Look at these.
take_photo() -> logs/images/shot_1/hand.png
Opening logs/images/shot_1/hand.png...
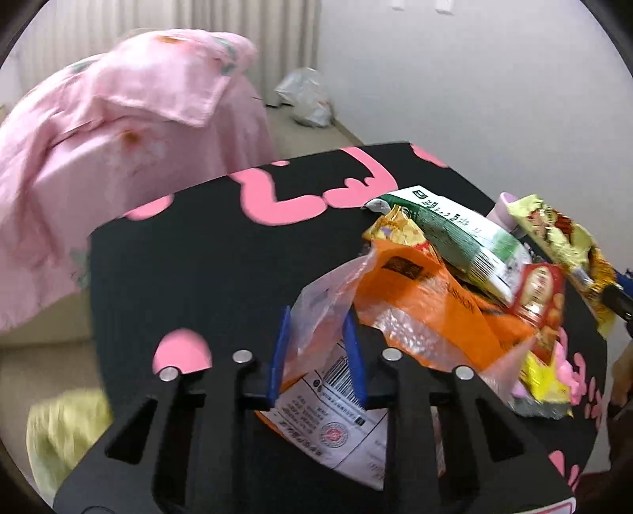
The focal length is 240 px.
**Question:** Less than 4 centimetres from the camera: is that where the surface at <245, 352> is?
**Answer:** No.

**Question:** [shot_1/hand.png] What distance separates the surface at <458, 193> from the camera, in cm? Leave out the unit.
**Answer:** 31.5

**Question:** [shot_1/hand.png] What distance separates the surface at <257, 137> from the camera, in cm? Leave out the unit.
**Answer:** 37.5

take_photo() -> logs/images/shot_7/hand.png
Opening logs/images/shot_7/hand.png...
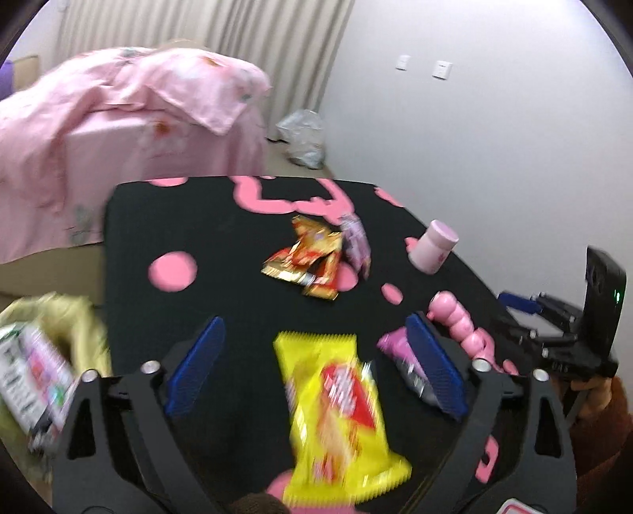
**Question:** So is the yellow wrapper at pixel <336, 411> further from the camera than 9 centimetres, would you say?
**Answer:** Yes.

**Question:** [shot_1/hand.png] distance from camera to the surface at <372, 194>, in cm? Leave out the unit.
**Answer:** 26.6

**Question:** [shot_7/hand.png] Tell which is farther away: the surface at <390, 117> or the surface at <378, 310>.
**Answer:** surface at <390, 117>

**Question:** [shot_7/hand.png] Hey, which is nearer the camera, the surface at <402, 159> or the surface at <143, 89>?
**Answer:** surface at <143, 89>

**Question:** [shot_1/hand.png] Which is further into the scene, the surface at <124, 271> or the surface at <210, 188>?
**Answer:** surface at <210, 188>

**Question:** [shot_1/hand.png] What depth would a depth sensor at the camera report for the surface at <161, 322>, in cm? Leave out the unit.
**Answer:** 14.0

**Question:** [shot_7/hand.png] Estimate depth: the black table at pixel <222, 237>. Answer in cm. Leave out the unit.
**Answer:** 24.4

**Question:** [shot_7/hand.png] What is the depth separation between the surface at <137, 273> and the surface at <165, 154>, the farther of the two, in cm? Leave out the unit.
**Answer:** 17.1

